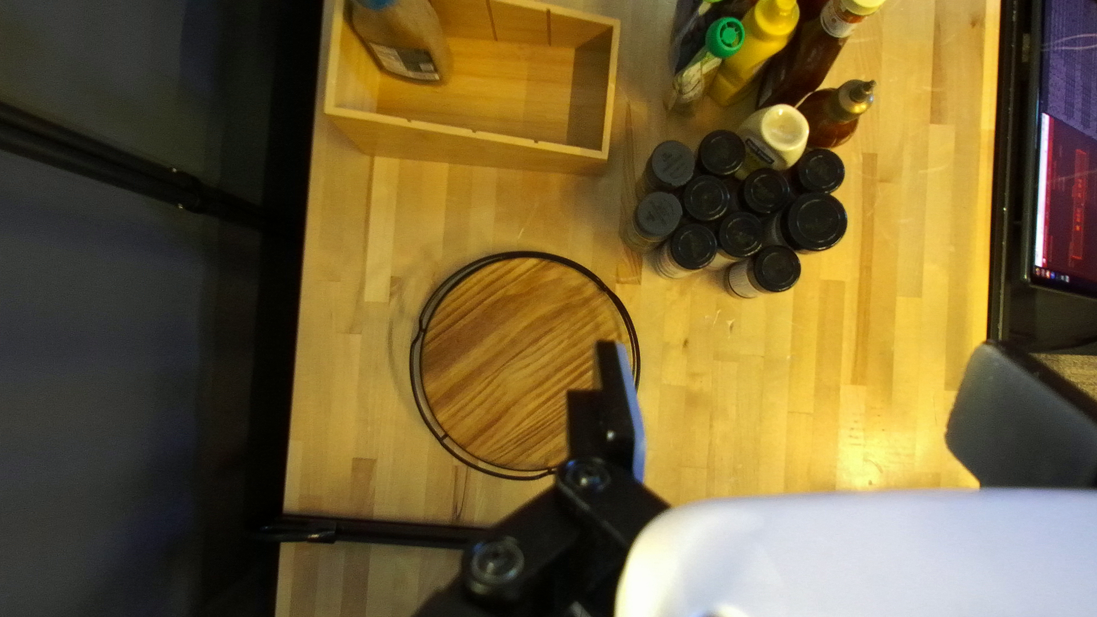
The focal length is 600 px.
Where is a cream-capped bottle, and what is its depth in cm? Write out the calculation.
Pixel: (775, 135)
Edge pixels: (768, 107), (780, 170)
Span in pixels = √((780 - 768)² + (170 - 107)²) = 64 px
Physical span ≈ 5.9 cm
Distance from the camera = focal length · physical span / span in pixels = 600 · 5.9 / 64 = 55.3 cm
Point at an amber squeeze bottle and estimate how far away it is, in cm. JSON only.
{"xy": [832, 114], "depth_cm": 53.9}
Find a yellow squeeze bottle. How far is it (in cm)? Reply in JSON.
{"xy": [755, 52], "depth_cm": 56.2}
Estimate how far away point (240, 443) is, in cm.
83.3
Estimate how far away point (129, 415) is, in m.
0.634
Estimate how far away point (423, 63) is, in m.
0.615
